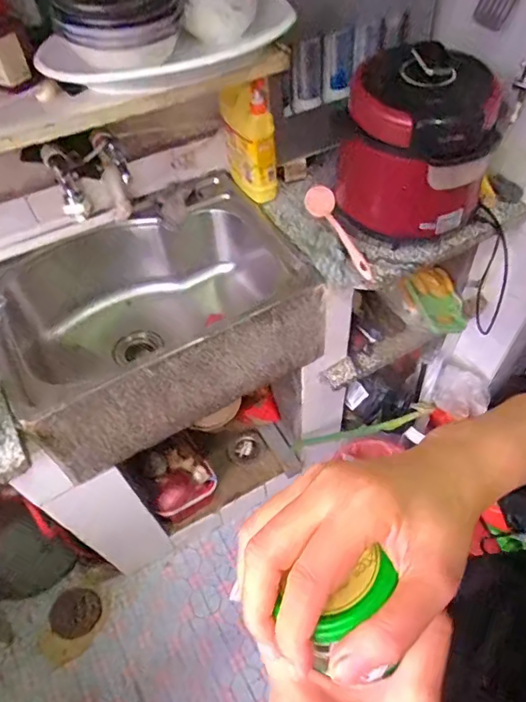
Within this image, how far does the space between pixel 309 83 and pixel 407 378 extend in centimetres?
75.6

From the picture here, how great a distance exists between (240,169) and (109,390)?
0.525 m

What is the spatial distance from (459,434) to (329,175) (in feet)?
3.095

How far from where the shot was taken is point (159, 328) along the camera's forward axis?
124.4 centimetres

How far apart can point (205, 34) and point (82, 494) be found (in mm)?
1037

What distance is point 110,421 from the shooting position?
2.918 feet

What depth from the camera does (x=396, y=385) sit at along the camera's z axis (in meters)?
1.321

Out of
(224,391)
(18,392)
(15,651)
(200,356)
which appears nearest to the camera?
(18,392)

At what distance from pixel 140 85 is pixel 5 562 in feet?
3.504

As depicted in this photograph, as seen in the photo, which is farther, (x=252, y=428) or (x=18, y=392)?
(x=252, y=428)

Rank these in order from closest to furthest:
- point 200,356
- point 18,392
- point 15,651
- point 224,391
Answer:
point 18,392 → point 200,356 → point 224,391 → point 15,651

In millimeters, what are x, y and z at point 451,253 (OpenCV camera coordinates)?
(374, -192, 969)

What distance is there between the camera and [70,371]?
107.0cm

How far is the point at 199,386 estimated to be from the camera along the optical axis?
3.127 ft

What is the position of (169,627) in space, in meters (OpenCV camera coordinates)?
(-0.253, 0.749, 1.325)

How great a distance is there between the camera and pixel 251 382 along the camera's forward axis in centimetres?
103.2

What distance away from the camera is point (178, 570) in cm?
135.7

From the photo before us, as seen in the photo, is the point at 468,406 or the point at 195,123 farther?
the point at 468,406

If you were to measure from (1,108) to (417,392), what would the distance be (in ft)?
3.607

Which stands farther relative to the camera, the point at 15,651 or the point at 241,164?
the point at 15,651

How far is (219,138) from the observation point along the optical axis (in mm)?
1071

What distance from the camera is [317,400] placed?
1.219m

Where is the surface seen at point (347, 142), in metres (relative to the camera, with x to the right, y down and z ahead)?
(0.179, -0.433, 1.052)
